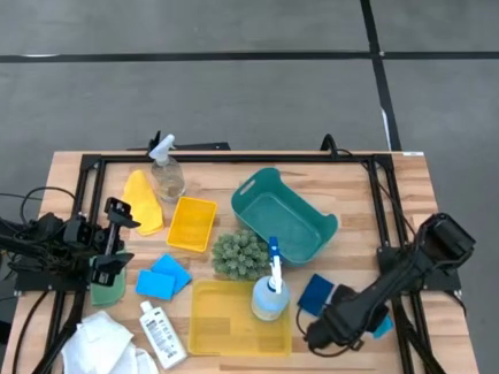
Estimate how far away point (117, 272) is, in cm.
74.5
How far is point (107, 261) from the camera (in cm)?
71.4
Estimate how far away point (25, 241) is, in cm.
79.6
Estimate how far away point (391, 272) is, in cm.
65.4
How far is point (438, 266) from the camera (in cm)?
64.8
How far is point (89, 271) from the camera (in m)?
0.713
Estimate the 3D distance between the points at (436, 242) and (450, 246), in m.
0.024
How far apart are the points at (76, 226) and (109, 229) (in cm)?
7.3
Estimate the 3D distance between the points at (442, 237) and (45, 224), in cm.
75.8
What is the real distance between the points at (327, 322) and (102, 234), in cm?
48.1
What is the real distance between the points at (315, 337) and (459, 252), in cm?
32.4
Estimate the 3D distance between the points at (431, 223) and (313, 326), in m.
0.320
